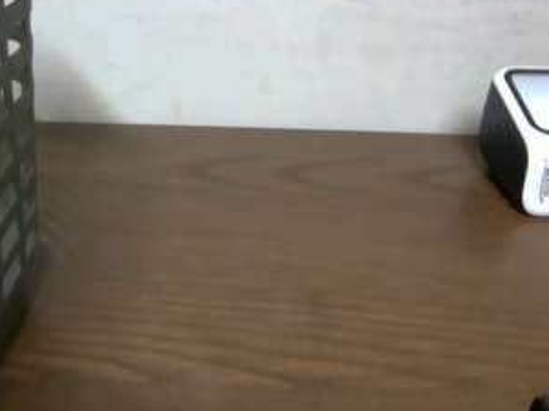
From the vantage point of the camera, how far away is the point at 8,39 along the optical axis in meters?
0.264

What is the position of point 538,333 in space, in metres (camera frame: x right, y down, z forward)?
(0.160, 0.078, 0.372)

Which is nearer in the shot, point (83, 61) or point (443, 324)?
point (443, 324)

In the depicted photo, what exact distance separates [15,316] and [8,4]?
0.572 ft

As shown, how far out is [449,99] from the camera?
616 millimetres

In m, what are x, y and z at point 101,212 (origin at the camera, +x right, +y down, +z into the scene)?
(-0.137, 0.006, 0.459)

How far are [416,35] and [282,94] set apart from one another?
13.8 centimetres

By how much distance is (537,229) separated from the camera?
47.7 cm

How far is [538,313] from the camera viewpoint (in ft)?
1.271

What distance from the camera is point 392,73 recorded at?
23.61 inches

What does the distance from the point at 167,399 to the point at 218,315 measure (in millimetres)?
72

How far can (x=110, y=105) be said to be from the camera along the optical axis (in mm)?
603

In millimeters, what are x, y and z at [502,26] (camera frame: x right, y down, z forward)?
(214, -169, 582)

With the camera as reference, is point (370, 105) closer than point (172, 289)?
No

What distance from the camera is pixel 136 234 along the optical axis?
1.432 ft

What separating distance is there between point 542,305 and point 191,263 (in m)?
0.232

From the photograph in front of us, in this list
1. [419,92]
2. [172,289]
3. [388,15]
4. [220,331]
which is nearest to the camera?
[220,331]

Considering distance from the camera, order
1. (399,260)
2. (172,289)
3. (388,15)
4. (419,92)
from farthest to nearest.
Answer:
(419,92) → (388,15) → (399,260) → (172,289)

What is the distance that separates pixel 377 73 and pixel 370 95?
0.076 feet

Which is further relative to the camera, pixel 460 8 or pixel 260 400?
pixel 460 8

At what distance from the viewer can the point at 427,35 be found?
58.3 centimetres

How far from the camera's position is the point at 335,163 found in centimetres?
55.7

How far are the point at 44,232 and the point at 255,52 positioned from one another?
0.274 metres
